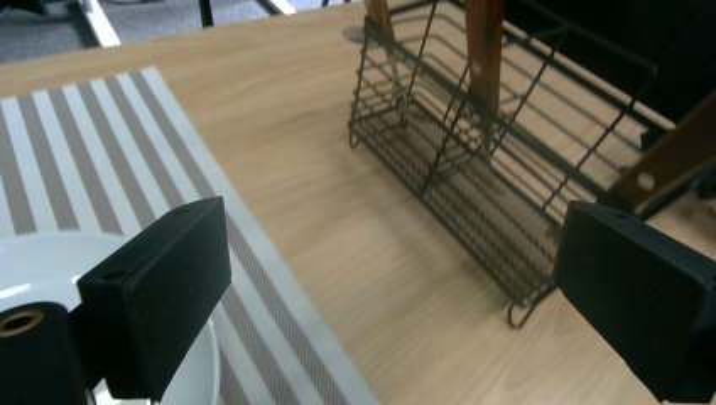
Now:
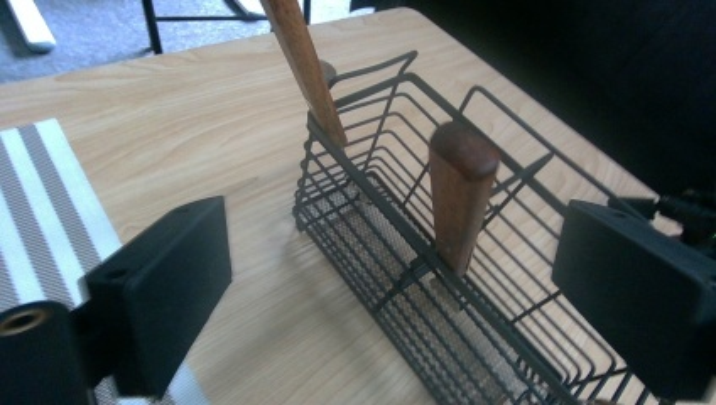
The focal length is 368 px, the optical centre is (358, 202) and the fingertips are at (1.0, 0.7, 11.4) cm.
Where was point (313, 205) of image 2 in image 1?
[366, 121]
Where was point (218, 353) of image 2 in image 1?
[288, 228]
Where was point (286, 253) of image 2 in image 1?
[341, 163]
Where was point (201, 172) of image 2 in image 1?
[270, 105]
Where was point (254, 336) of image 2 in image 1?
[317, 219]
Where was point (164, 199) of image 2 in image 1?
[241, 123]
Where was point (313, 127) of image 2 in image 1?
[369, 27]
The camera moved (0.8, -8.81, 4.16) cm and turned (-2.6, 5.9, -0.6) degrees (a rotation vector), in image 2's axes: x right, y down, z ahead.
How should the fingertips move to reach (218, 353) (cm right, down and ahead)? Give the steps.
In image 1: (288, 228)
Lens distortion: small
Without the rotation = (288, 228) rotated by (2.6, -5.9, 0.6) degrees = (248, 211)
Parallax in y = 211 - 353 = -142 px
Pixels from centre = 211 - 202 = 9 px
Depth = (focal length · move down - pixels from centre · move ahead) / parallax = (368 · (-8.81) - 9 · 4.16) / (-142) = (-3242.08 - 37.44) / (-142) = -3279.52 / (-142) = 23.1 cm
Right of the camera = (x - centre x) · depth / focal length = (218 - 358) · 23.1 / 368 = -8.8 cm
Down from the camera = (y - centre y) · depth / focal length = (353 - 202) · 23.1 / 368 = 9.5 cm
From the fingertips = (right, down, depth) - fingertips = (-8.8, 9.5, 23.1) - (1.0, 0.7, 11.4) = (-9.8, 8.8, 11.7) cm
If I closed now, would that point be between the fingertips? no
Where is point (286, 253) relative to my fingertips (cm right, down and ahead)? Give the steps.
In image 1: (341, 163)
Lens distortion: small
Without the rotation = (341, 163) rotated by (2.6, -5.9, 0.6) degrees = (303, 145)
Parallax in y = 145 - 253 = -108 px
Pixels from centre = 145 - 202 = -57 px
Depth = (focal length · move down - pixels from centre · move ahead) / parallax = (368 · (-8.81) - (-57) · 4.16) / (-108) = (-3242.08 - (-237.12)) / (-108) = -3004.96 / (-108) = 27.8 cm
Right of the camera = (x - centre x) · depth / focal length = (286 - 358) · 27.8 / 368 = -5.4 cm
Down from the camera = (y - centre y) · depth / focal length = (253 - 202) · 27.8 / 368 = 3.9 cm
From the fingertips = (right, down, depth) - fingertips = (-5.4, 3.9, 27.8) - (1.0, 0.7, 11.4) = (-6.4, 3.2, 16.4) cm
If I closed now, would that point be between the fingertips? no
